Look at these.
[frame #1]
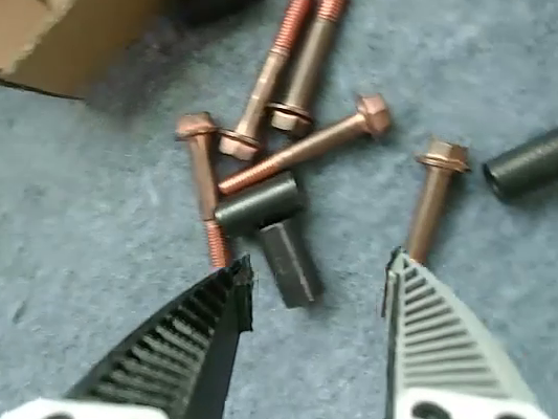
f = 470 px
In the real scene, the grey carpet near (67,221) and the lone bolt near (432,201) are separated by 16 centimetres, point to point.
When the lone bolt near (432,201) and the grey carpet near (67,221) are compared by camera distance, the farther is the grey carpet.
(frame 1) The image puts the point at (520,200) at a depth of 18 centimetres.
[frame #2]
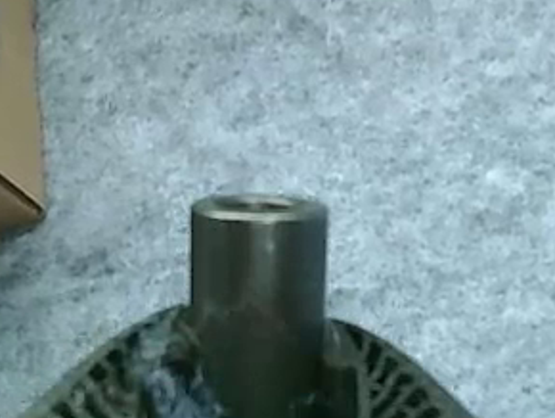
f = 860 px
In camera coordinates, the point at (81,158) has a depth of 22 centimetres.
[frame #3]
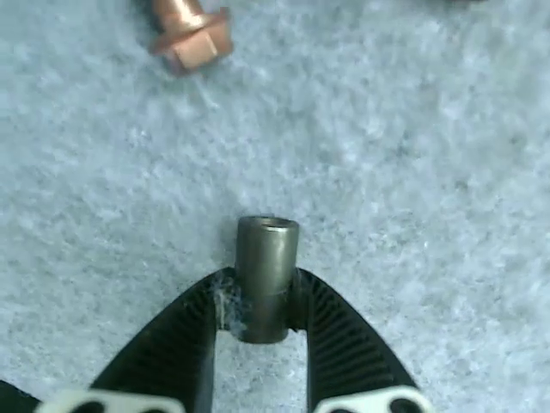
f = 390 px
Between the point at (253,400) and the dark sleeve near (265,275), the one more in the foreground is the dark sleeve near (265,275).
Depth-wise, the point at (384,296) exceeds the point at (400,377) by 5 centimetres.
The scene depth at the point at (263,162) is 11 centimetres.
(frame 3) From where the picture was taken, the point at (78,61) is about 10 centimetres away.
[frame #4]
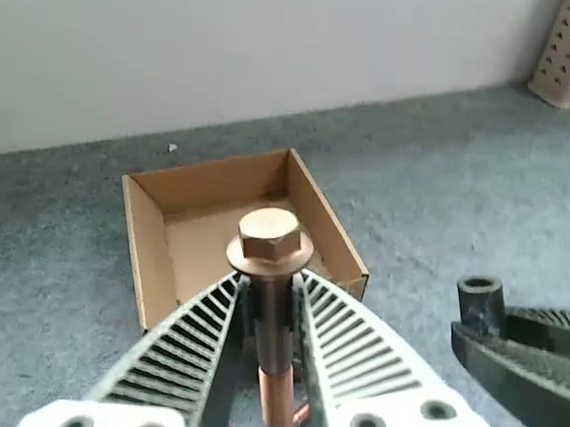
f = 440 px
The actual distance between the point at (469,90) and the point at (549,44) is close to 11 centimetres.
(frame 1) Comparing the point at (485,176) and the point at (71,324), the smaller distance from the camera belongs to the point at (485,176).
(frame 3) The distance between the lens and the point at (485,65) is 10 centimetres.
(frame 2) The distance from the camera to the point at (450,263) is 18 centimetres.
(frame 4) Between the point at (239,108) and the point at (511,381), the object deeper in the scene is the point at (239,108).
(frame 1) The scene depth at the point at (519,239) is 18 centimetres.
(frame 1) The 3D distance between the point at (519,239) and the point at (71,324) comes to 20 centimetres.
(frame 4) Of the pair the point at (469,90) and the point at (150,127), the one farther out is the point at (469,90).
